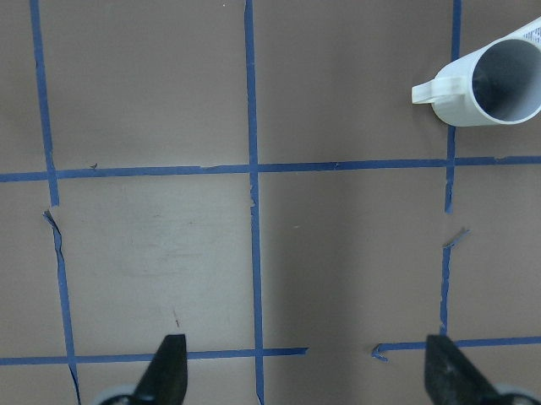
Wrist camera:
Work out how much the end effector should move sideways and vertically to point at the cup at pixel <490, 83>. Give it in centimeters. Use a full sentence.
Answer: You point straight at the cup at pixel <490, 83> after moving 24.2 centimeters right and 16.7 centimeters up.
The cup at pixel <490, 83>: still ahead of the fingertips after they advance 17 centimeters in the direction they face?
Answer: yes
